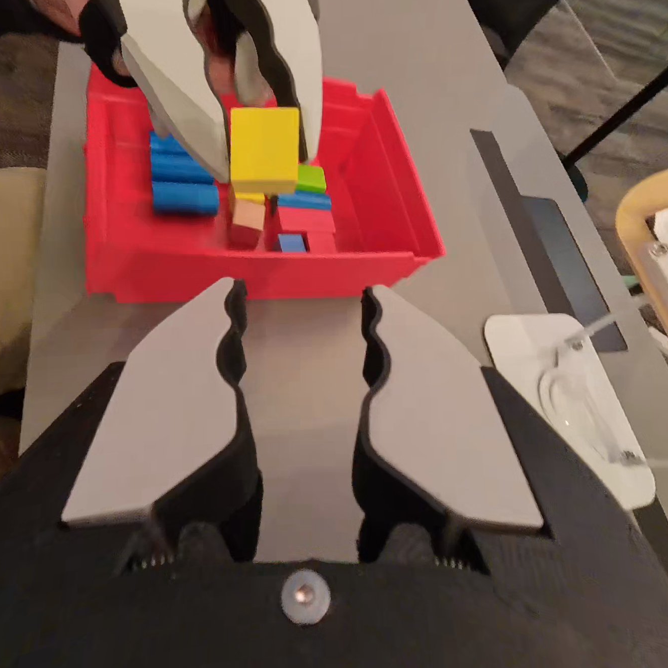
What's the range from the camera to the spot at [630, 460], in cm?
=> around 46.3 centimetres
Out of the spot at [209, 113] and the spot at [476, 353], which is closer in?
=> the spot at [209, 113]
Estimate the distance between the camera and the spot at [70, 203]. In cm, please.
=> around 35.3 centimetres
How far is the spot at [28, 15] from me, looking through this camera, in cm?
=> around 20.4 centimetres
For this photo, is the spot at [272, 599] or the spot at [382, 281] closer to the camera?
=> the spot at [272, 599]
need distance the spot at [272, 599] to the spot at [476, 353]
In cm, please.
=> around 45.7 centimetres
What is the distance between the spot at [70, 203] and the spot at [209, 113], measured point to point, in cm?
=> around 29.5 centimetres
